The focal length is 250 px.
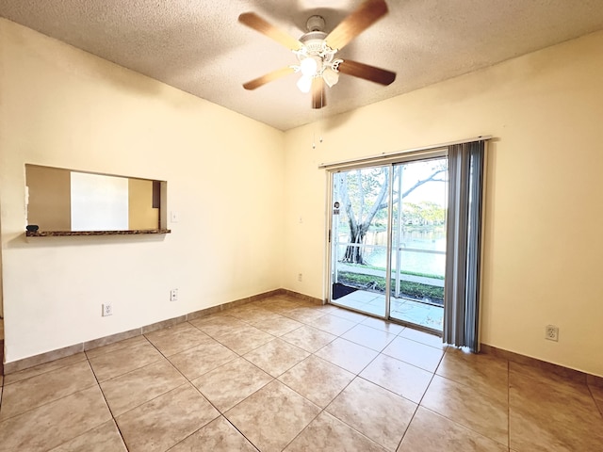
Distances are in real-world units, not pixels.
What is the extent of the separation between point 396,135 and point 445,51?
2.98ft

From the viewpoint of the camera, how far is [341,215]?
3715 millimetres

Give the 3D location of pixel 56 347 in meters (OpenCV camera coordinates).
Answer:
(-2.12, 1.05, 2.13)

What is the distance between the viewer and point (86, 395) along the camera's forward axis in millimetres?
1706

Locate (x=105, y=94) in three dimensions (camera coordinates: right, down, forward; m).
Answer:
(-1.85, -1.24, 2.32)

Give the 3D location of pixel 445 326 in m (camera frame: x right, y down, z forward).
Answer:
(1.45, 1.01, 2.49)

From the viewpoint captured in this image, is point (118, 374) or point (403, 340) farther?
point (403, 340)

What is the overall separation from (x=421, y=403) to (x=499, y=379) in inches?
31.4

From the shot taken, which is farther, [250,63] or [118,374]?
[250,63]

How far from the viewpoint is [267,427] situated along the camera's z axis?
1469 millimetres

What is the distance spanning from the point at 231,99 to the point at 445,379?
3.61 m

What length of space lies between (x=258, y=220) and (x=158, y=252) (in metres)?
1.47

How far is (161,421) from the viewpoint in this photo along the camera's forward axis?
1.50 meters

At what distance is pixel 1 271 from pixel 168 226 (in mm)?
1278

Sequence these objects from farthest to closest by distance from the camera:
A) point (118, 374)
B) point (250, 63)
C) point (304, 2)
1. point (250, 63)
2. point (118, 374)
3. point (304, 2)

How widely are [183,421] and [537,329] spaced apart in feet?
9.31

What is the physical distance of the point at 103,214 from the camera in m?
2.45

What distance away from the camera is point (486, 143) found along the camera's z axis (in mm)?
2314

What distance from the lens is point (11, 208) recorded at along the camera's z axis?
75.9 inches

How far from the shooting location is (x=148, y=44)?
2102 mm

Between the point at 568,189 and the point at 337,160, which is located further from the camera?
the point at 337,160

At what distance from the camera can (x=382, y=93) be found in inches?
112

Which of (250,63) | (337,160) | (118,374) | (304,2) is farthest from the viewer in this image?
(337,160)
